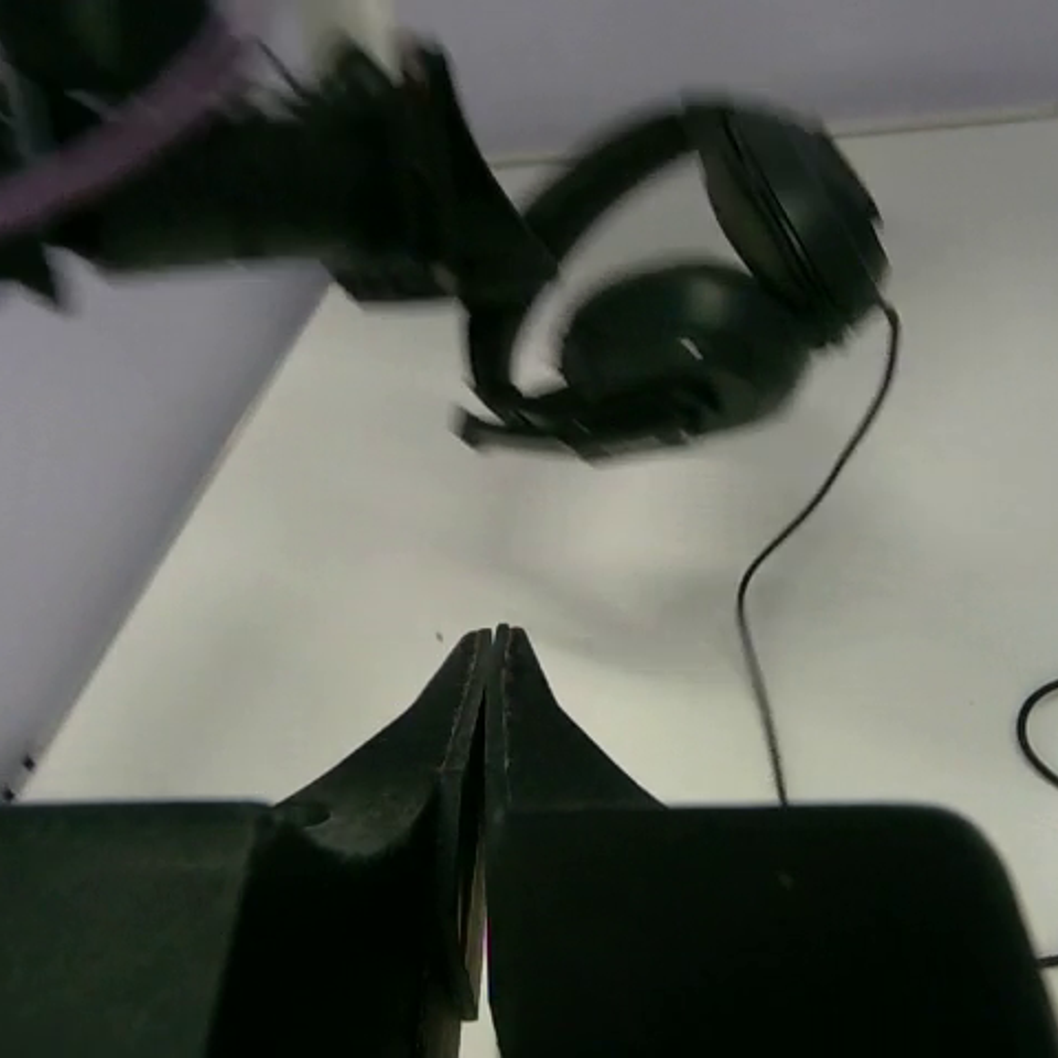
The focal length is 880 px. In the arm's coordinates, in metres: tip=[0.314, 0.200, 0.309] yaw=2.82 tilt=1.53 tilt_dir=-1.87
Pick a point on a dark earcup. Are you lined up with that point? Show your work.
Dark earcup: pixel (677, 325)
Spot straight below the gripper: (871, 951)
Gap right in the picture ≈ 0.020 m, ignoring height (the point only appears left of the landing spot because of the viewpoint)
Gap up in the picture ≈ 0.150 m
Picture right, in the arm's axes = (cos(yaw), sin(yaw)) = (cos(2.82), sin(2.82)) = (-0.949, 0.316)
Picture up, in the arm's axes = (-sin(yaw), cos(yaw)) = (-0.316, -0.949)
Move = gap right · picture right + gap up · picture up = 0.020 · (-0.949, 0.316) + 0.150 · (-0.316, -0.949) = (-0.066, -0.136) m
New position = tip + move = (0.314, 0.200) + (-0.066, -0.136) = (0.248, 0.064) m
Distance to move = √((-0.066)² + (-0.136)²) = 0.151 m
Lined up (within 0.02 m)? 0.151 ≥ 0.02, so no
